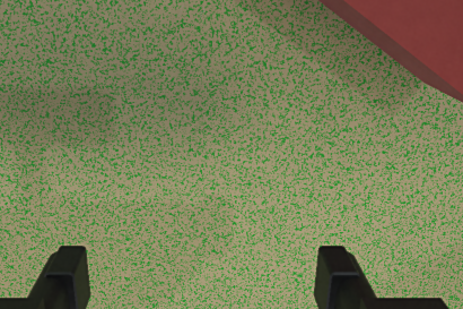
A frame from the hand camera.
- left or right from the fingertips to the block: right
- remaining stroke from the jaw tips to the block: 2.0 in
